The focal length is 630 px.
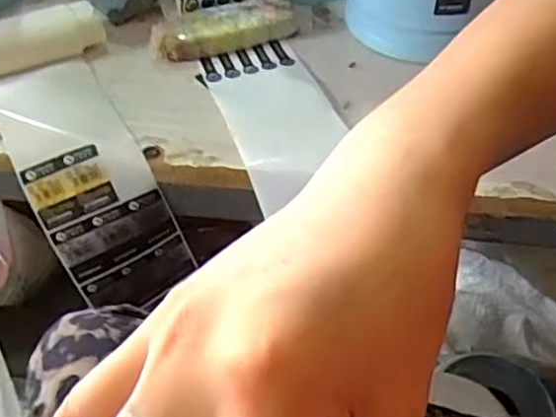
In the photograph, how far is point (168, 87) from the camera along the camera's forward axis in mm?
584

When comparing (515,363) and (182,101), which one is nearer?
(182,101)

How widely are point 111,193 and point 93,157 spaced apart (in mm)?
33

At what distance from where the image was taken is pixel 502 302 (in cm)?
79.8

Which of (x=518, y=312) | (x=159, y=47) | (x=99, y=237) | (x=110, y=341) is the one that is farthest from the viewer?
(x=518, y=312)

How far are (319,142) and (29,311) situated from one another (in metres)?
0.668

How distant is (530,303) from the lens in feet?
2.592

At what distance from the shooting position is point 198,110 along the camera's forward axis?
0.562 m

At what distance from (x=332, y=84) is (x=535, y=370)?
0.485 meters

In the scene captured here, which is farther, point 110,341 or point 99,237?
point 99,237

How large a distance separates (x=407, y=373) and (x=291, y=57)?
0.479m

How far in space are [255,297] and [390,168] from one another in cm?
6.3

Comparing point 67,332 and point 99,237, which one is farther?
point 99,237

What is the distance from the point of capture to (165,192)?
521mm

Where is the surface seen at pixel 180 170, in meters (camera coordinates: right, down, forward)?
(-0.080, -0.032, 0.513)

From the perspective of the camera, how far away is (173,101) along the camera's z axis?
22.56 inches

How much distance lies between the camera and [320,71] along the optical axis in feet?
1.981

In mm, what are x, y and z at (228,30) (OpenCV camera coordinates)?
(-49, -176, 612)

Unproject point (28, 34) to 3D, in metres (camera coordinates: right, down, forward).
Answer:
(-0.238, -0.167, 0.585)

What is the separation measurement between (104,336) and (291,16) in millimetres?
377

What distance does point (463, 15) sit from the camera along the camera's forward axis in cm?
58.9

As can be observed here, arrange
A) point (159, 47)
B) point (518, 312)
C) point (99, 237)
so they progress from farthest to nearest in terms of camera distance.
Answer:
1. point (518, 312)
2. point (159, 47)
3. point (99, 237)

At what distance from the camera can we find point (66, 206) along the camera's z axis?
50.7cm
